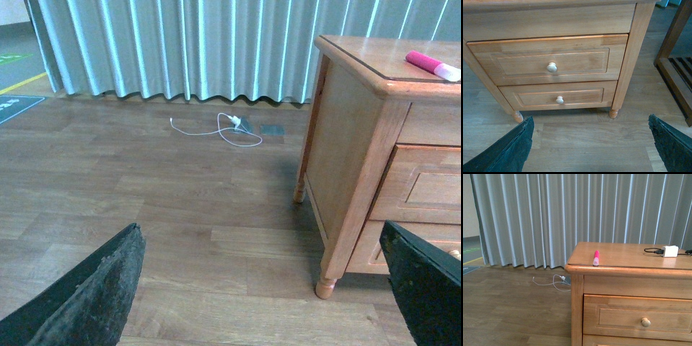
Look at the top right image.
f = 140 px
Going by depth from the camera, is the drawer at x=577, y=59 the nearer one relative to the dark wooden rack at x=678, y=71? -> yes
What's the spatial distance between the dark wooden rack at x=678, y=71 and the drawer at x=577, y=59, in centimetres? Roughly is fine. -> about 66 cm
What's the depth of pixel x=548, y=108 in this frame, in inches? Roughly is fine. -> about 21 in
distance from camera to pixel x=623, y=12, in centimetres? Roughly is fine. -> about 28 cm
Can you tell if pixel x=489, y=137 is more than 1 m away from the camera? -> no
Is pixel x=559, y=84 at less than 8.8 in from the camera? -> no
